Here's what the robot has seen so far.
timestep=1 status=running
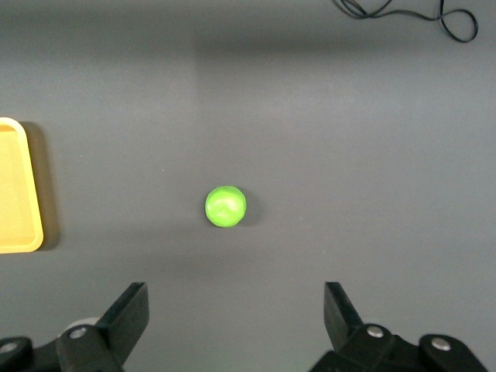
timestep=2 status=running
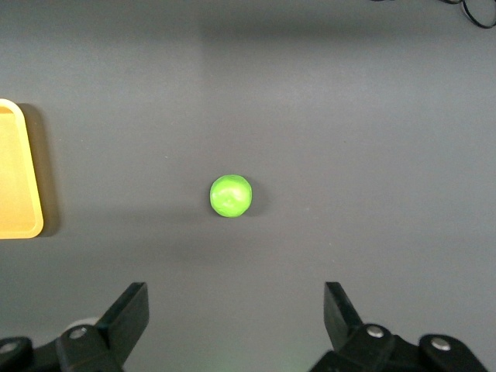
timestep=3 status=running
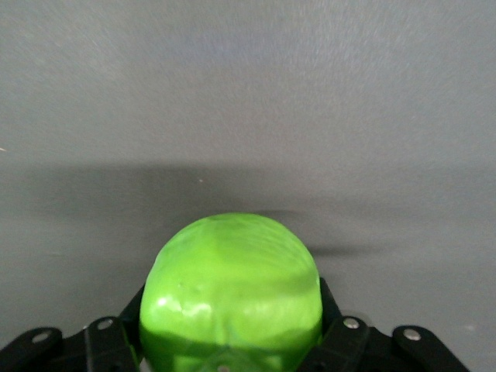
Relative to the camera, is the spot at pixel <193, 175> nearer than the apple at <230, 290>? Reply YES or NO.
NO.
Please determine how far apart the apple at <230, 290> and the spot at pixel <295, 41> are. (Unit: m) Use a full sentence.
The vector from the apple at <230, 290> to the spot at pixel <295, 41> has a length of 0.119 meters.
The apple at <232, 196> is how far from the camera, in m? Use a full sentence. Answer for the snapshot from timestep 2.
From the lens, the apple at <232, 196> is about 0.526 meters away.
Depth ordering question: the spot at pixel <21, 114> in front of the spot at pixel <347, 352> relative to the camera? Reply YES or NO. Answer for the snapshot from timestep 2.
NO.
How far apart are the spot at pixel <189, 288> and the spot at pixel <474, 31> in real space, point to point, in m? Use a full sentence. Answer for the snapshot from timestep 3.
Going straight from the spot at pixel <189, 288> to the spot at pixel <474, 31> covers 0.176 meters.
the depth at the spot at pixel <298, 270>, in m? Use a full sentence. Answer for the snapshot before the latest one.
In camera coordinates, the spot at pixel <298, 270> has a depth of 0.629 meters.
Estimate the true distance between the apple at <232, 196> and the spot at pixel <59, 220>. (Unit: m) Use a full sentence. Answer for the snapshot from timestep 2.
The segment joining the apple at <232, 196> and the spot at pixel <59, 220> has a length of 0.376 meters.
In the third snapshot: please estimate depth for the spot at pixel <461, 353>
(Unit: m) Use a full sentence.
In camera coordinates, the spot at pixel <461, 353> has a depth of 0.189 meters.
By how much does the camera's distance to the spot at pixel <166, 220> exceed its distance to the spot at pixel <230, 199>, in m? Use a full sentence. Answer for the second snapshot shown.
Subtracting the depth of the spot at pixel <230, 199> from that of the spot at pixel <166, 220> gives 0.083 meters.
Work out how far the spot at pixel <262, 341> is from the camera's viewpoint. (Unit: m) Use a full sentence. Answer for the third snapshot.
From the lens, the spot at pixel <262, 341> is about 0.106 meters away.
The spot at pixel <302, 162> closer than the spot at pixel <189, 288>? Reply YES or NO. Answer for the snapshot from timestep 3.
NO.
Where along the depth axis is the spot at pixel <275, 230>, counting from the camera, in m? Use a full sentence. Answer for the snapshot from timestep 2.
From the look of it, the spot at pixel <275, 230> is 0.611 meters from the camera.
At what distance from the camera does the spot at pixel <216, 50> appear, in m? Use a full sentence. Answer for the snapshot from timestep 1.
The spot at pixel <216, 50> is at a depth of 0.565 meters.
